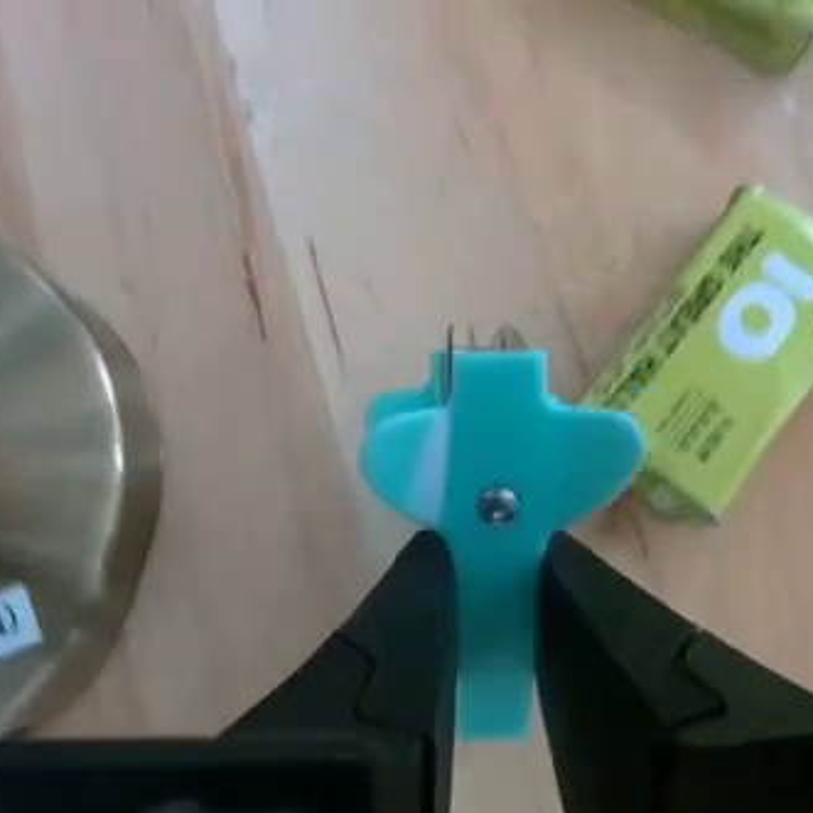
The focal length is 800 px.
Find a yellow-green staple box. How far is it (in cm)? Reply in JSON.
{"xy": [738, 342], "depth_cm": 12.7}
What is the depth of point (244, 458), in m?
0.142
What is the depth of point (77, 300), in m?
0.140
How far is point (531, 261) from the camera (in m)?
0.147
